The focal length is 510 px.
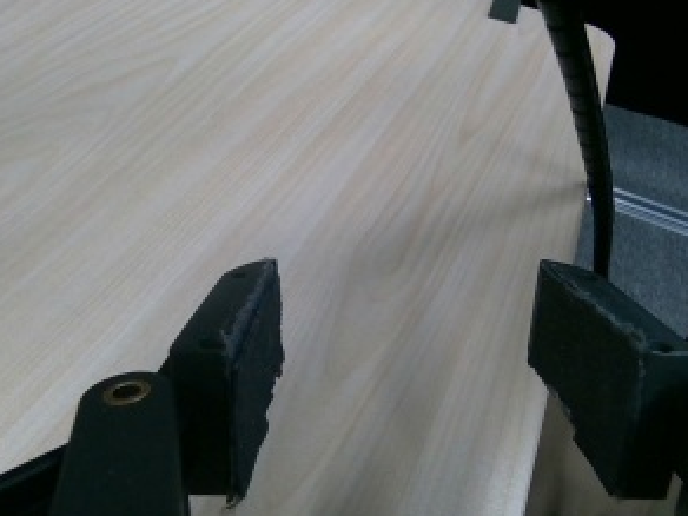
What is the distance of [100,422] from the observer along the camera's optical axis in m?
0.062

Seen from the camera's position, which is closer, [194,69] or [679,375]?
[679,375]

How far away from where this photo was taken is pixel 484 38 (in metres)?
0.346

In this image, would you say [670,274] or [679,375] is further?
[670,274]

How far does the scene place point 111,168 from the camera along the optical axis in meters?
0.232

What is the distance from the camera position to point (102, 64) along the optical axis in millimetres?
285

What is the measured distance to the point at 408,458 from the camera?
0.511ft

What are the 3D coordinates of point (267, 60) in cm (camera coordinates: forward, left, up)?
(30.3, 4.5, 11.6)

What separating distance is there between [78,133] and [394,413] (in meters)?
0.195

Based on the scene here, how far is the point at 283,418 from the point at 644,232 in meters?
1.201

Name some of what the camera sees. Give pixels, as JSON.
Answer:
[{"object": "cable", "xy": [583, 114]}]

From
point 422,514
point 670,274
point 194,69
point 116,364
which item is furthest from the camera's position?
point 670,274

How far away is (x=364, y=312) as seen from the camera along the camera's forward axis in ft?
0.625

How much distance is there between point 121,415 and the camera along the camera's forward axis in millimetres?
63

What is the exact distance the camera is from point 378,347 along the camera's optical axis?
0.594ft

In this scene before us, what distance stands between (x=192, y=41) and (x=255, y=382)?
0.924 ft

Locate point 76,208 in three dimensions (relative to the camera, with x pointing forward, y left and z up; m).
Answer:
(0.214, 0.110, 0.020)

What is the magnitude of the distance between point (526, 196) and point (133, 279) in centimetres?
17.7
